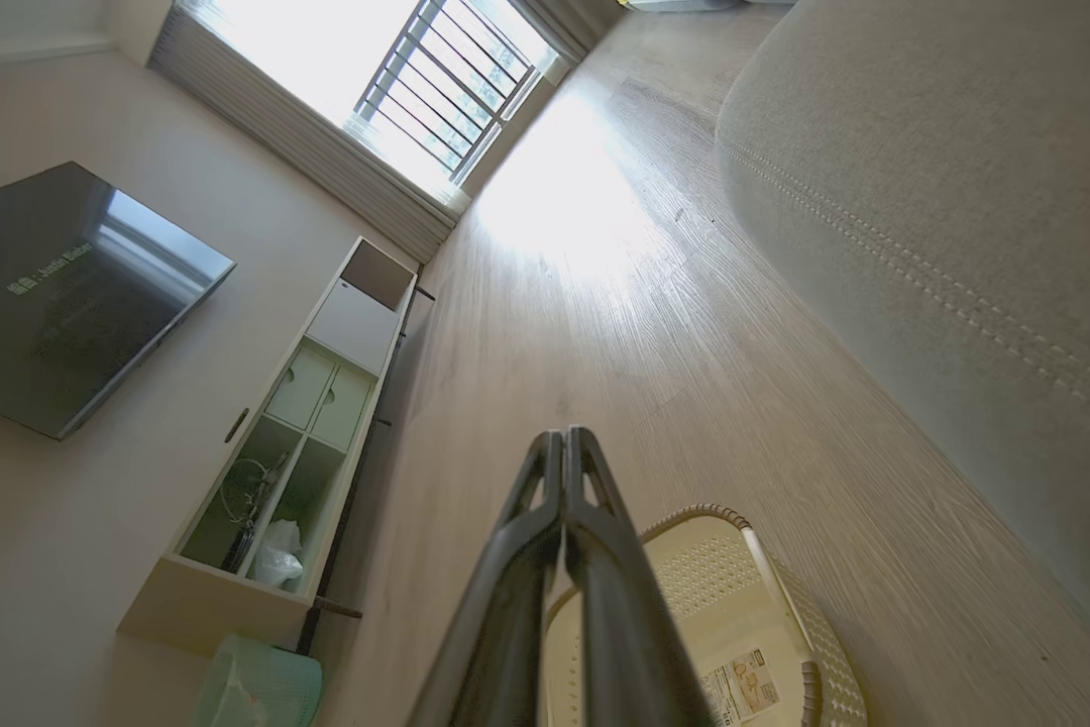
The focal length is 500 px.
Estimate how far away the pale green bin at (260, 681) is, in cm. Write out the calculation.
True size: about 27.9 cm
Endpoints: (203, 681), (322, 681)
Apparent size = 322 - 203 = 119 px
Distance = focal length * true size / apparent size = 500 * 27.9 / 119 = 117.2 cm
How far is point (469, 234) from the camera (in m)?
2.923
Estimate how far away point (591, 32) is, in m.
2.904
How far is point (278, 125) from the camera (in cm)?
304.5
